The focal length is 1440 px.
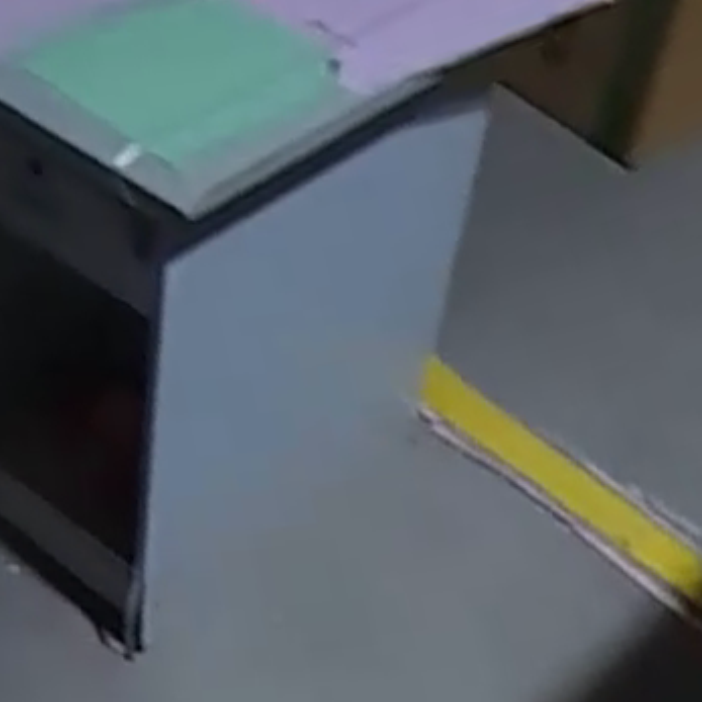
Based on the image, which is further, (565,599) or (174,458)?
(565,599)

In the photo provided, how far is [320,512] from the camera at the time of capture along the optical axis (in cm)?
177.2

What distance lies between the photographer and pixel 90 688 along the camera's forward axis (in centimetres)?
173.1

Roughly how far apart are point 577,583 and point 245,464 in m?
0.50

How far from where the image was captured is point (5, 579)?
5.949 feet

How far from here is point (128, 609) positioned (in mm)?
1758

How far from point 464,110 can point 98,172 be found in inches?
20.84

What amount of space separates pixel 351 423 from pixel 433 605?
25.7 cm

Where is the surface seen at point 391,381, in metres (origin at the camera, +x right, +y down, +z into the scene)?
(0.047, 0.036, 1.733)

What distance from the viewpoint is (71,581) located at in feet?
5.84

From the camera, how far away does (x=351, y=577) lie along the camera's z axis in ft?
5.87

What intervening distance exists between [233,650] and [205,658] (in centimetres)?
3.6

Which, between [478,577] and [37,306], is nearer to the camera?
[37,306]

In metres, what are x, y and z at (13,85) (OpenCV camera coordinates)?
(-0.317, -0.250, 1.332)

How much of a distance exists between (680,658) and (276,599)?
20.61 inches

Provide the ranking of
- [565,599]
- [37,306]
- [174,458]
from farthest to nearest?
[565,599]
[174,458]
[37,306]

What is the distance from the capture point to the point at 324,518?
5.821ft

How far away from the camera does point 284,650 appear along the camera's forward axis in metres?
1.76

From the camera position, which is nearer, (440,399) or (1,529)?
(1,529)

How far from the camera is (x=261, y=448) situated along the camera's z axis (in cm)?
173.3

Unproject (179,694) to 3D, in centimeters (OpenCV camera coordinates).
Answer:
(-20.5, 41.1, 171.6)

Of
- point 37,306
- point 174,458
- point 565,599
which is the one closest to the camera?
point 37,306

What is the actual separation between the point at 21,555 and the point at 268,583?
12.62 inches
